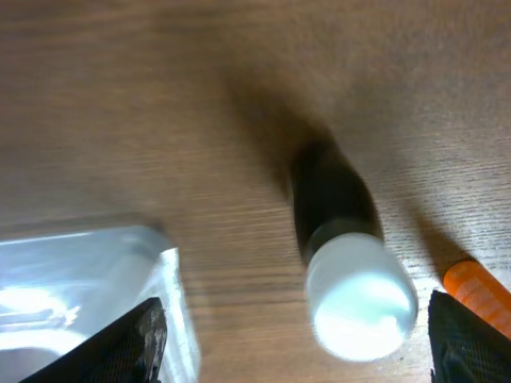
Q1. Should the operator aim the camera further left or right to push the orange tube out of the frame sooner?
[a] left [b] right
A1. [a] left

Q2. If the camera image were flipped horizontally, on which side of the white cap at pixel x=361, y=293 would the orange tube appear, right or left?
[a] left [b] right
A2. [a] left

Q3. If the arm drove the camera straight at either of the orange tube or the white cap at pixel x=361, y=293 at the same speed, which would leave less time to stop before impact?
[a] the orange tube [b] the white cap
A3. [b] the white cap

